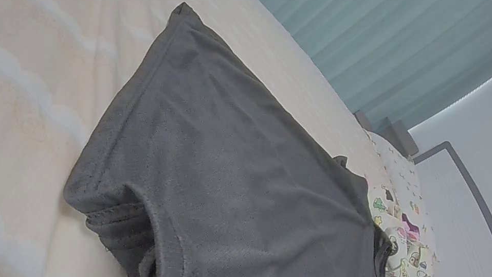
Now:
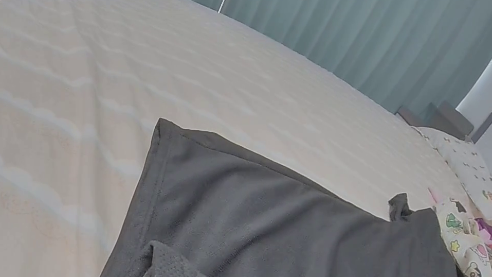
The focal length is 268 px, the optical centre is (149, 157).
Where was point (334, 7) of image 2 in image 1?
[330, 0]
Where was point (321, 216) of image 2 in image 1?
[281, 133]
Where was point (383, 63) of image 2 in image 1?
[357, 65]
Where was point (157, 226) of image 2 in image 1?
[160, 75]
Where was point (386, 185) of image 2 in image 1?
[333, 148]
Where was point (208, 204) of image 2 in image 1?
[200, 79]
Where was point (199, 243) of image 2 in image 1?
[191, 100]
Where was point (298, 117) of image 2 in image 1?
[274, 66]
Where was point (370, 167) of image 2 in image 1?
[323, 130]
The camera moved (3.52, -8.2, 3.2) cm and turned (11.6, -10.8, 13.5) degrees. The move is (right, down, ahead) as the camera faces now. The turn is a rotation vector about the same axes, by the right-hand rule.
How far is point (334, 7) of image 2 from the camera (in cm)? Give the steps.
Same point in image 1: (330, 0)
Lens distortion: too large to triangulate
Depth ≈ 116.3 cm
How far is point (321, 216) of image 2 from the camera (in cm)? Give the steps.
Same point in image 1: (281, 133)
Lens distortion: too large to triangulate
Depth ≈ 26.7 cm
